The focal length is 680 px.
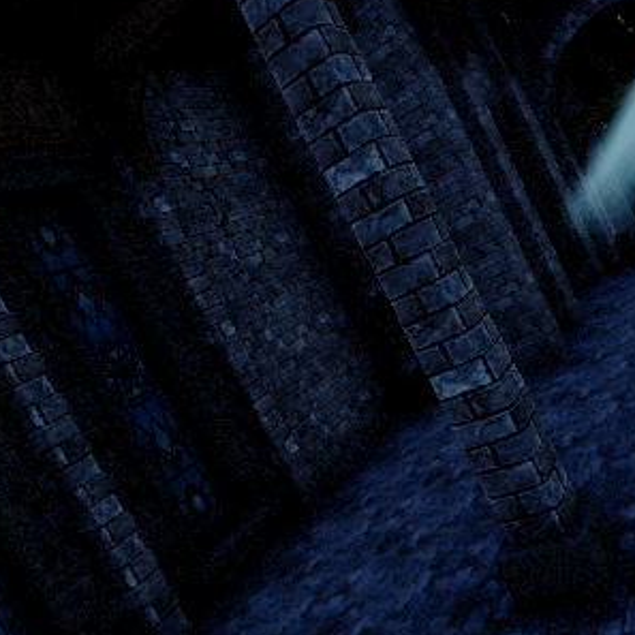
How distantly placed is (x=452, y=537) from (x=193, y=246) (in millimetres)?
5656

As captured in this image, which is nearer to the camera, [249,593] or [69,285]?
[249,593]

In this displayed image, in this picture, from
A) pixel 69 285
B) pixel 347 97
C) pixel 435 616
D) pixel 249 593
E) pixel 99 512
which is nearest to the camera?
pixel 347 97

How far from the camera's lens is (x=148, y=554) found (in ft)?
25.0

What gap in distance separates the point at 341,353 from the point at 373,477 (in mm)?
2684

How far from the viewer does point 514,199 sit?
1243 cm

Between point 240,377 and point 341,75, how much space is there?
5.88 meters

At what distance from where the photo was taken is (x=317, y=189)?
1253cm

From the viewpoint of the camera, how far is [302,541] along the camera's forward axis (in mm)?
8994

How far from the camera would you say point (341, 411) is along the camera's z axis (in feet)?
37.5

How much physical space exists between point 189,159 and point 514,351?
607cm

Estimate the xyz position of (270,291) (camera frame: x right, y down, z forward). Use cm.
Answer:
(-71, -41, 1119)

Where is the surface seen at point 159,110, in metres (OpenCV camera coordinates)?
(-2.34, -3.13, 10.79)

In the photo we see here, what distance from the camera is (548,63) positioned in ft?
58.4

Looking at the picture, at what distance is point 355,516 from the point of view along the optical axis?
8.88 metres

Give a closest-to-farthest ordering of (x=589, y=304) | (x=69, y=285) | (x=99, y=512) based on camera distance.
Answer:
(x=99, y=512)
(x=69, y=285)
(x=589, y=304)

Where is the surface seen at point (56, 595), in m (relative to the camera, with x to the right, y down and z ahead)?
(-2.51, 2.71, 6.86)

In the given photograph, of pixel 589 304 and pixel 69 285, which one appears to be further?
pixel 589 304

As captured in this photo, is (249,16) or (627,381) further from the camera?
(627,381)

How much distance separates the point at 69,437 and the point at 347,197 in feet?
14.5

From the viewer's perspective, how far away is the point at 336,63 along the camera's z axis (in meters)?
4.58

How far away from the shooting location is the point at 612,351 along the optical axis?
10001 mm

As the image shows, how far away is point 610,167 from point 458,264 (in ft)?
70.7
